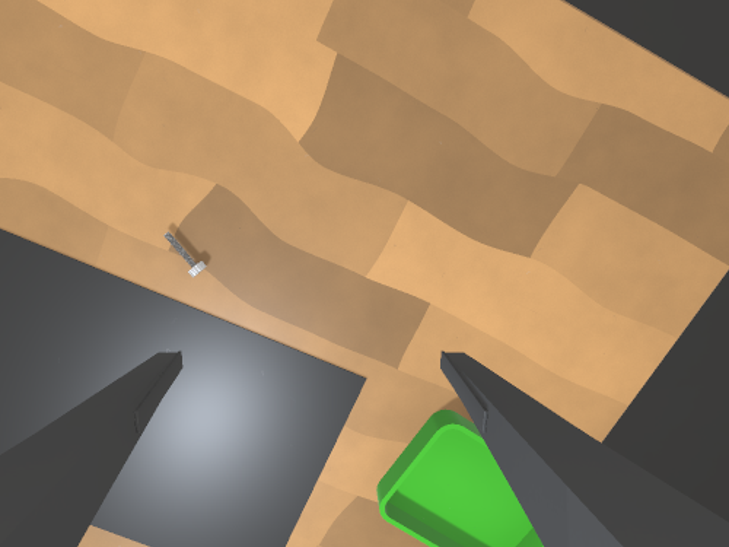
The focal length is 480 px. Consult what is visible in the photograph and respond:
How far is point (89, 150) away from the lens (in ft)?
0.997

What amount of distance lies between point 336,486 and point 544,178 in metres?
0.264

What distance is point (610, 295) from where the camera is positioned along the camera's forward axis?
34.8 cm

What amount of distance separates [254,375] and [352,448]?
0.092 metres

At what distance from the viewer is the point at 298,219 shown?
322 millimetres

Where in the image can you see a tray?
(459, 501)

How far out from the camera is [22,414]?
331 mm

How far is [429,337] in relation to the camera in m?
0.344

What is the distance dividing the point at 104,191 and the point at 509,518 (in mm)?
378

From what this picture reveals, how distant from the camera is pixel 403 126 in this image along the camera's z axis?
31.7 cm

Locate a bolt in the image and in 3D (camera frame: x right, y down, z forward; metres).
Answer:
[185,255], at (-0.120, -0.011, 0.313)

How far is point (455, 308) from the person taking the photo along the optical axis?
0.341 metres

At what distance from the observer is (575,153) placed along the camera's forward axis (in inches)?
12.93

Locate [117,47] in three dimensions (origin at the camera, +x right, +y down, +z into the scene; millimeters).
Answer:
(-154, -139, 295)

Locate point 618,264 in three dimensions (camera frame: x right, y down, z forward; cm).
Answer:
(16.9, -0.5, 34.4)
